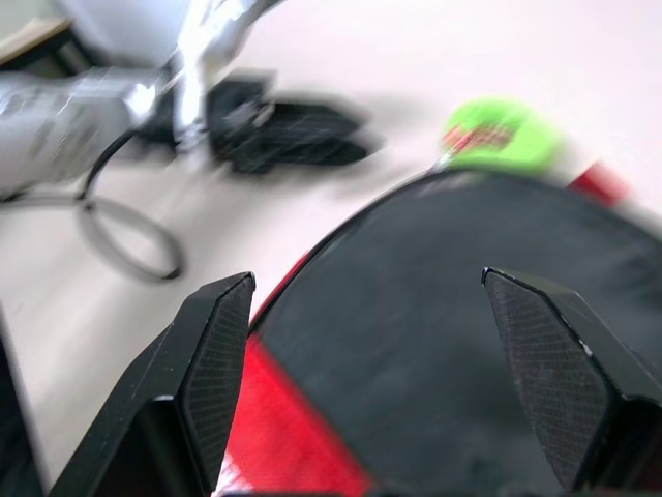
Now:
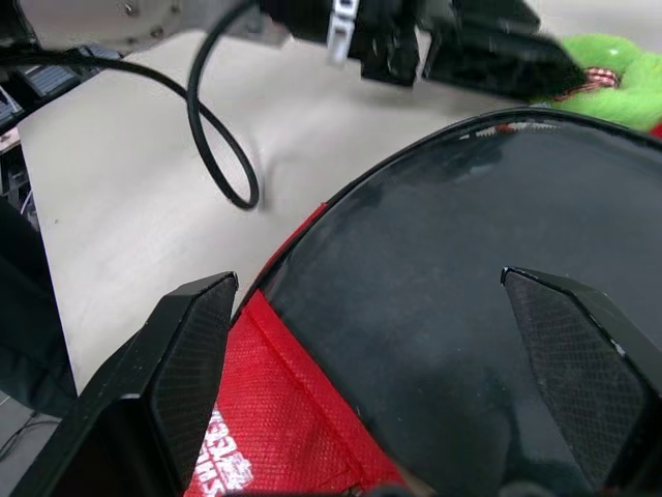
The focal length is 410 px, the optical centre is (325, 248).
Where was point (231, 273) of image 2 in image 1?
on the gripper
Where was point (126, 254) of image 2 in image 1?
[79, 340]
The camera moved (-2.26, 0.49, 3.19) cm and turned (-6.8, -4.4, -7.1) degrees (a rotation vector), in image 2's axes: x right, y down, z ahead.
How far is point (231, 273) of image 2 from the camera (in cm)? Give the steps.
Same point in image 1: it moves with the camera, so can't triangulate
Depth by eye ~ 10.6 cm
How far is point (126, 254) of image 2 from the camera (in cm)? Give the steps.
Same point in image 1: (79, 340)
Lens distortion: small
Corrected for the turn = (79, 340) rotated by (6.8, 4.4, 7.1) degrees = (117, 260)
Disparity in x = 117 - 126 = -9 px, too small to triangulate
Depth by eye ~ 24.2 cm
